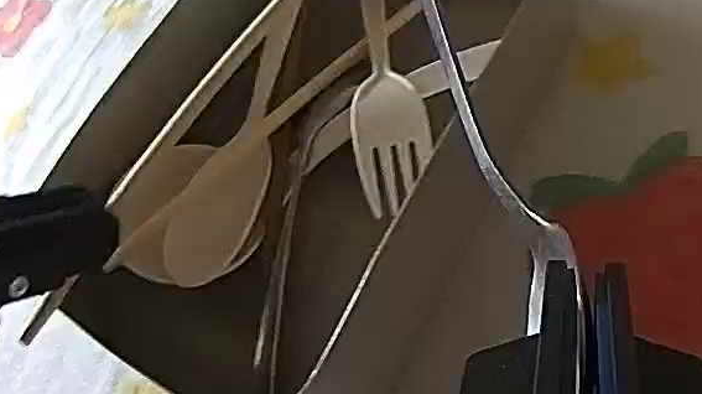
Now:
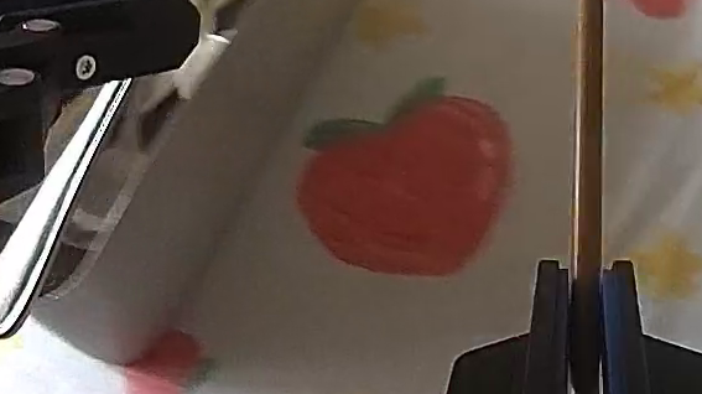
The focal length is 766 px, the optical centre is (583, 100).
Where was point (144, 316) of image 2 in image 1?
out of view
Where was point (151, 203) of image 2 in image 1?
[383, 292]
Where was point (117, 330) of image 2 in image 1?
out of view
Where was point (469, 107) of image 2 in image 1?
out of view
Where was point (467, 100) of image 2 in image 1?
out of view
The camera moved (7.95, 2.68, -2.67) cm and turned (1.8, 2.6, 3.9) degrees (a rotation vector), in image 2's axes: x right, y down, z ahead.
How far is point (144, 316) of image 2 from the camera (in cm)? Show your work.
In image 1: out of view, so can't triangulate
Depth ≈ 21.7 cm
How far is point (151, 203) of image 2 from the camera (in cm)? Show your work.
In image 1: (383, 292)
Lens distortion: too large to triangulate
Depth ≈ 21.2 cm
